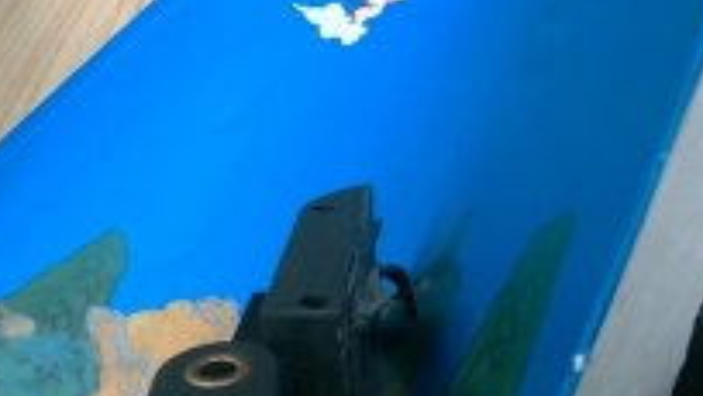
distance camera the spot at pixel (356, 91)
Answer in millimeters.
Answer: 145 mm
Tell me the distance from the viewpoint to the spot at pixel (146, 139). Answer in millimeters.
Answer: 161 mm
Okay, the spot at pixel (373, 225) versus the spot at pixel (287, 39): which one's closer to the camera?
Answer: the spot at pixel (373, 225)
